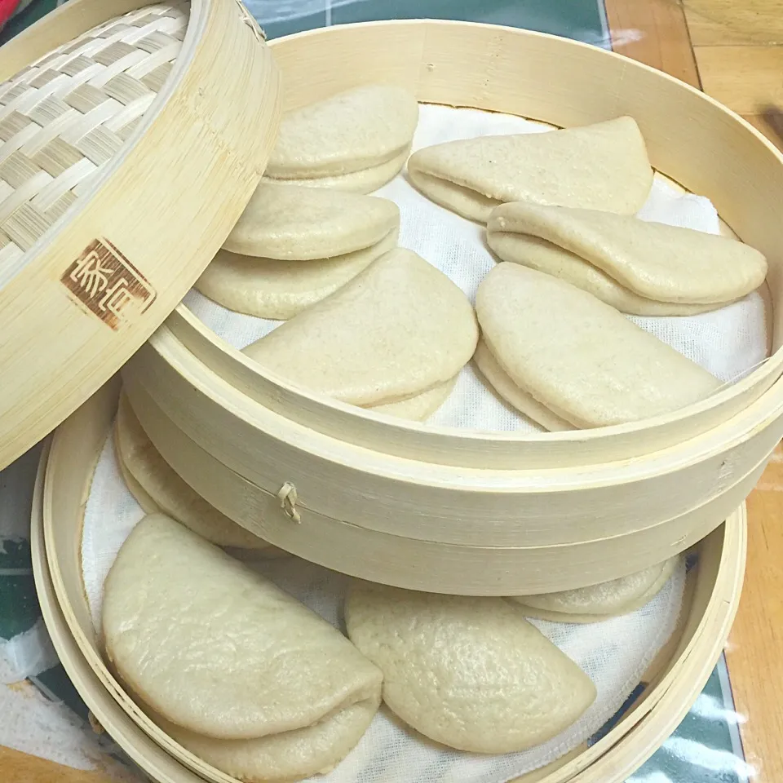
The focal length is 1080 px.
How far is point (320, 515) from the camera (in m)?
0.33
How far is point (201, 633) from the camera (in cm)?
37.5
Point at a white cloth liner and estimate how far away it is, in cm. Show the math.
Location: (473, 260)
Edges: (188, 293), (763, 305)
Size in the image = sqrt((763 - 188)^2 + (305 - 293)^2) = 575 px
True size: about 22.0 cm
Depth = focal length * true size / size in the image = 1080 * 22.0 / 575 = 41.3 cm
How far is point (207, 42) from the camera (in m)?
0.32
